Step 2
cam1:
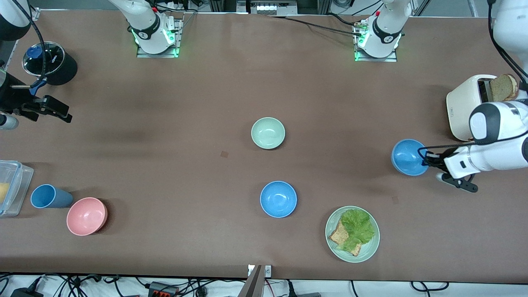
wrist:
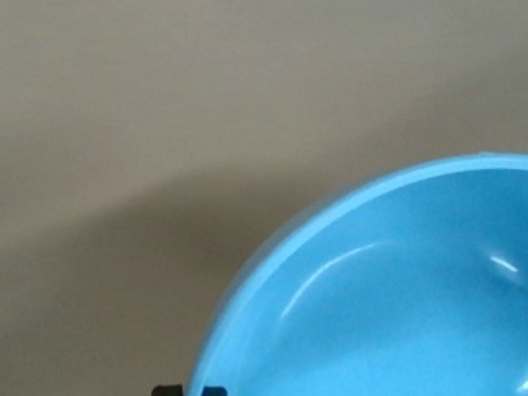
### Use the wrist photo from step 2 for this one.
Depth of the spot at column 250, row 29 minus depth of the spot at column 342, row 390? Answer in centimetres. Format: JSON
{"value_cm": 6.6}

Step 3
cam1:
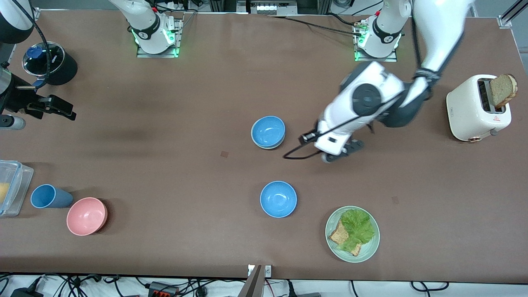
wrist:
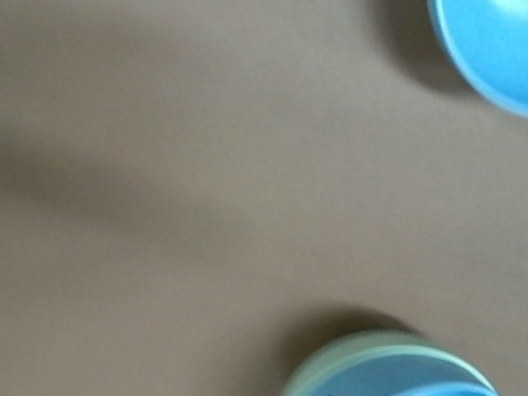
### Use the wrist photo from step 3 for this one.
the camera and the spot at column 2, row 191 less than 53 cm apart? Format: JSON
{"value": true}

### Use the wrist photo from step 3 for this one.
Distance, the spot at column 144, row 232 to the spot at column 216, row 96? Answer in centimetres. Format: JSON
{"value_cm": 8.6}

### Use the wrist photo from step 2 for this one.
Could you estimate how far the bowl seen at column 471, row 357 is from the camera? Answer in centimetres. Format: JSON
{"value_cm": 18.5}

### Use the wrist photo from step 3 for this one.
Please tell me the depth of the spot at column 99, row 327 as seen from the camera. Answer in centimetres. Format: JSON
{"value_cm": 36.7}

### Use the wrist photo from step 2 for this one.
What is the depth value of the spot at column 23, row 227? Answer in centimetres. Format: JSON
{"value_cm": 24.3}

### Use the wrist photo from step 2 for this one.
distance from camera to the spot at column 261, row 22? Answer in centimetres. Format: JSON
{"value_cm": 24.9}

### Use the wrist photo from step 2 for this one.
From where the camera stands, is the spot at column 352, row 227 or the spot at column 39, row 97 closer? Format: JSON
{"value": "spot at column 352, row 227"}

